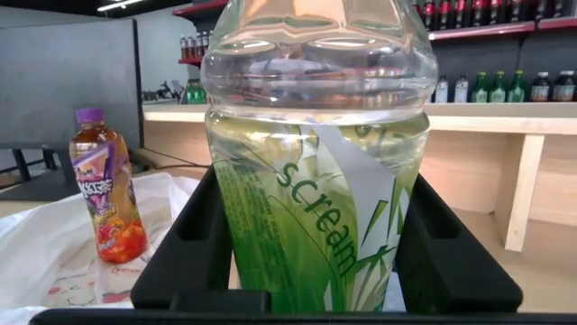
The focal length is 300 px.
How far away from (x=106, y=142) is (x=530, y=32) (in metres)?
1.929

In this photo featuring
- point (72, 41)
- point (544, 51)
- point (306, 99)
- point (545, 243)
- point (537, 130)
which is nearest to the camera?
point (306, 99)

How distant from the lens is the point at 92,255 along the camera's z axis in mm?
445

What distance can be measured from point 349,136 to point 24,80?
903 mm

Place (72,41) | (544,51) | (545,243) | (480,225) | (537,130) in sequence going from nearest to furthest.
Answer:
(537,130) < (545,243) < (480,225) < (72,41) < (544,51)

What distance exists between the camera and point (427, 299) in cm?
7.7

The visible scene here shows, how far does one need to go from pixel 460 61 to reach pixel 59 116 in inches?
74.15

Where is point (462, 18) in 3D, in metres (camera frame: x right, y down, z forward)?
(0.892, -0.729, 1.499)

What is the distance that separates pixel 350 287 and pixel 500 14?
6.158 feet

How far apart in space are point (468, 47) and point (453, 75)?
6.31 inches

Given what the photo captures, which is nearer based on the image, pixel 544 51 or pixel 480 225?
pixel 480 225

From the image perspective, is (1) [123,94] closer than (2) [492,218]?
No

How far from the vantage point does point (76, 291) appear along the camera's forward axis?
37.7cm

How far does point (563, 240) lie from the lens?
405mm

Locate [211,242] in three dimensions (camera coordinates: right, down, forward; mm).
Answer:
(-21, 23, 83)

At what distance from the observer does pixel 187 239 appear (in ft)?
0.283

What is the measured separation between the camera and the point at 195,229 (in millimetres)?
91

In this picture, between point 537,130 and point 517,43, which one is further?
point 517,43

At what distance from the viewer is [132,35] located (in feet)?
2.076

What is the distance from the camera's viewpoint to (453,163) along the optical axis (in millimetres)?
496

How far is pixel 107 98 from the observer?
67.3cm

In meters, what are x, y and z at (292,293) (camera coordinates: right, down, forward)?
(0.002, 0.040, 0.090)

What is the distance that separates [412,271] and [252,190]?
0.053m
